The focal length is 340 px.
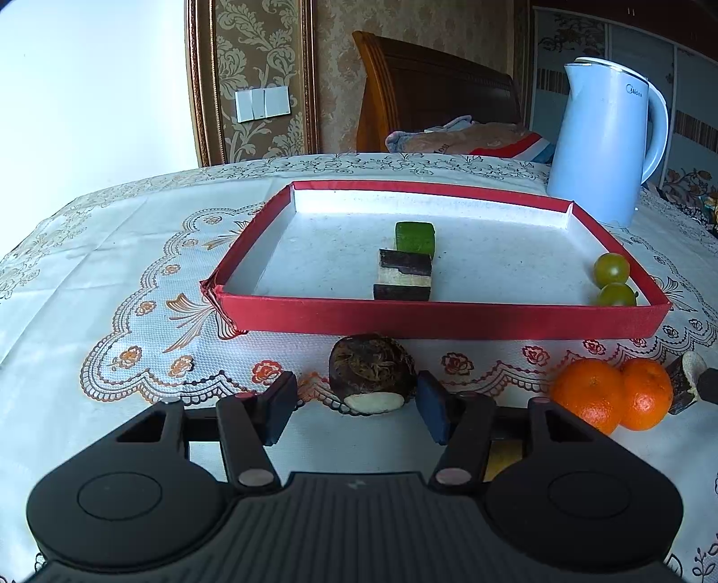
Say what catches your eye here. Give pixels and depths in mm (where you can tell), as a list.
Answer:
- red tray (431, 319): 184 mm
- brown water chestnut (371, 377)
- blue kettle (606, 144): 321 mm
- wooden headboard (431, 90): 1267 mm

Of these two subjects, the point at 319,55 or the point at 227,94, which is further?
the point at 319,55

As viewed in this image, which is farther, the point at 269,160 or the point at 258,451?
the point at 269,160

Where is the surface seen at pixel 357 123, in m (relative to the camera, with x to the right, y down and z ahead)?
(0.010, -0.675, 1.181)

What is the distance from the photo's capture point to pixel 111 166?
634 millimetres

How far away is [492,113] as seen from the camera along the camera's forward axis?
5.915 feet

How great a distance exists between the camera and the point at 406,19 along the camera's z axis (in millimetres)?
1106

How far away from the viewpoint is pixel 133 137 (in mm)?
632

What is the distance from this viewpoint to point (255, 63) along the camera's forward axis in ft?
2.394

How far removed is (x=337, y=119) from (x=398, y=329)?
1131 mm

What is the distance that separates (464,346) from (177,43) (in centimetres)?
89.9

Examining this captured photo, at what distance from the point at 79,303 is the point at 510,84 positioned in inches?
112.95

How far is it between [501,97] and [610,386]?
2.496 m

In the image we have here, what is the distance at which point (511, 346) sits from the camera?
19.2cm

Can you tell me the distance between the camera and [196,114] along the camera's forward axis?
683 millimetres

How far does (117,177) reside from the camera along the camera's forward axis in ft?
2.163

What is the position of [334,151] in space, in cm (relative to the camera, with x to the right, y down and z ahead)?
(-7.6, -54.0, 115.8)

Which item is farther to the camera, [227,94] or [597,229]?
[227,94]
